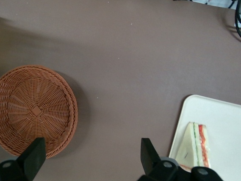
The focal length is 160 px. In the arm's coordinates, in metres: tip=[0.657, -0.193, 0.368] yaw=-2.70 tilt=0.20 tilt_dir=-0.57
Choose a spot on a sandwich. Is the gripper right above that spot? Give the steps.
Sandwich: pixel (196, 147)
Spot straight below the gripper: (114, 104)
Offset right in the image ≈ 0.225 m
Offset up in the image ≈ -0.113 m
Image right, in the arm's axes = (cos(yaw), sin(yaw)) = (cos(-2.70), sin(-2.70)) = (-0.904, -0.427)
Image up, in the arm's axes = (-sin(yaw), cos(yaw)) = (0.427, -0.904)
Move = offset right × image right + offset up × image up = 0.225 × (-0.904, -0.427) + (-0.113) × (0.427, -0.904) = (-0.252, 0.006) m
Target = tip + move = (0.657, -0.193) + (-0.252, 0.006) = (0.405, -0.187) m
Length of the move = √((-0.252)² + 0.006²) = 0.252 m
Lined up (within 0.02 m)? 0.252 ≥ 0.02, so no
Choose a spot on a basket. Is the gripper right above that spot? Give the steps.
Basket: pixel (31, 109)
Spot straight below the gripper: (114, 104)
Offset right in the image ≈ -0.272 m
Offset up in the image ≈ -0.015 m
Image right, in the arm's axes = (cos(yaw), sin(yaw)) = (cos(-2.70), sin(-2.70)) = (-0.904, -0.427)
Image up, in the arm's axes = (-sin(yaw), cos(yaw)) = (0.427, -0.904)
Move = offset right × image right + offset up × image up = -0.272 × (-0.904, -0.427) + (-0.015) × (0.427, -0.904) = (0.239, 0.130) m
Target = tip + move = (0.657, -0.193) + (0.239, 0.130) = (0.896, -0.063) m
Length of the move = √(0.239² + 0.130²) = 0.272 m
Lined up (within 0.02 m)? 0.272 ≥ 0.02, so no
